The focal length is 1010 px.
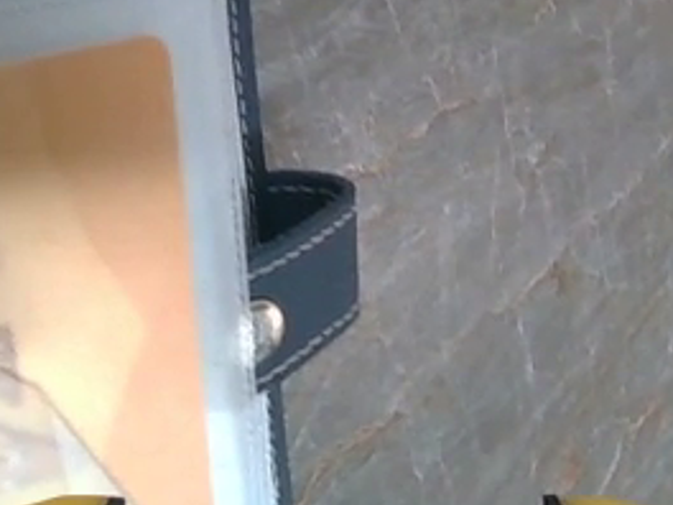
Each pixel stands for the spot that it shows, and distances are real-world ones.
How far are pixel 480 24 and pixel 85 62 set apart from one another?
10.3 centimetres

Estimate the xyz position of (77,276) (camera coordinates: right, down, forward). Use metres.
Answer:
(-0.030, 0.003, 0.116)

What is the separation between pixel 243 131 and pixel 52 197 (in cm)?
4.1

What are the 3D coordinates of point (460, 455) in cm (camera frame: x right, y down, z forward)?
(2.8, 4.5, 23.0)

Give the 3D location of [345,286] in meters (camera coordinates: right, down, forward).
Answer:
(0.001, 0.005, 0.152)

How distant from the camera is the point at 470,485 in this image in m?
0.237

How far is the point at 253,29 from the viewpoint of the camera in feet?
0.490

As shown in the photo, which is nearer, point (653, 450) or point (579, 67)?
point (579, 67)

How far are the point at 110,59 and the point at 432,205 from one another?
9.4 cm

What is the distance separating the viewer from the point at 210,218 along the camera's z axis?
0.128 meters

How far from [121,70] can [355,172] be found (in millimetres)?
68

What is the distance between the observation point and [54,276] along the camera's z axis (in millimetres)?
114

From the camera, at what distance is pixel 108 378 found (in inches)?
4.82

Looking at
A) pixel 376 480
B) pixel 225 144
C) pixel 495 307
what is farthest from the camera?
pixel 495 307

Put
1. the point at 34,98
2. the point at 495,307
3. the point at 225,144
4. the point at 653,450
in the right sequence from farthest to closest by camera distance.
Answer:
the point at 653,450
the point at 495,307
the point at 225,144
the point at 34,98

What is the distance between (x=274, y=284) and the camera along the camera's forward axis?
0.452 ft

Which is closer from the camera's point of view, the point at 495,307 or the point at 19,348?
the point at 19,348

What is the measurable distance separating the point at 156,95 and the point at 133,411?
3.9 cm

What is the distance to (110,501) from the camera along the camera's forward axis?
0.090 meters

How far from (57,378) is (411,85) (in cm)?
9.1

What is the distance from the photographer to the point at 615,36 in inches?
9.45

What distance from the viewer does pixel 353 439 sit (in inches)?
7.73

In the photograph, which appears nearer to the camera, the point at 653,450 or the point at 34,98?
the point at 34,98
